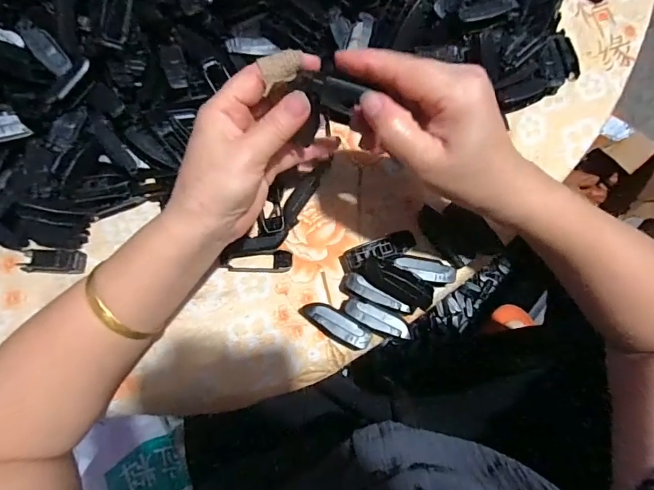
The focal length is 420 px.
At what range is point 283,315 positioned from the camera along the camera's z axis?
1.087ft

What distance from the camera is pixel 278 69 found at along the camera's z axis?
0.257m

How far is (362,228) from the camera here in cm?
35.1

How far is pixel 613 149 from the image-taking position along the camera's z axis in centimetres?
101.6

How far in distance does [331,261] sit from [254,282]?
0.064m

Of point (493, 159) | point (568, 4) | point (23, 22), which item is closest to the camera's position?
point (493, 159)

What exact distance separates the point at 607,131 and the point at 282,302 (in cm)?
101.5

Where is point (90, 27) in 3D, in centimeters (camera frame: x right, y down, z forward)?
(-17.2, -15.8, 30.6)

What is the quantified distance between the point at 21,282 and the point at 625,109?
4.660 ft

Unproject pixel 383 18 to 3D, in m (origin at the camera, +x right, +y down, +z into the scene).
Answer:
(0.046, -0.183, 0.340)

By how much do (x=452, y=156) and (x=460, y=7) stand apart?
0.646ft

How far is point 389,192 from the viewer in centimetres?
36.0

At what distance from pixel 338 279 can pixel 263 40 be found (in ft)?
0.679

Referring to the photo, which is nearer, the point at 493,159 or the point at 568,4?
the point at 493,159

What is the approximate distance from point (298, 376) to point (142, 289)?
5.24 inches

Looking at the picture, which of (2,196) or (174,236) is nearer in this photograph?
(174,236)

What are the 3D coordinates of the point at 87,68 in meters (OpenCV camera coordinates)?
(-0.176, -0.130, 0.311)

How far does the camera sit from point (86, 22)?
0.998ft

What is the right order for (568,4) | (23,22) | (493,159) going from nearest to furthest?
1. (493,159)
2. (23,22)
3. (568,4)

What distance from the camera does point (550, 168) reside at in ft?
1.204

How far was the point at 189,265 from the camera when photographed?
264mm

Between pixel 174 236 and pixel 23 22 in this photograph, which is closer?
pixel 174 236

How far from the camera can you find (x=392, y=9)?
0.338 meters
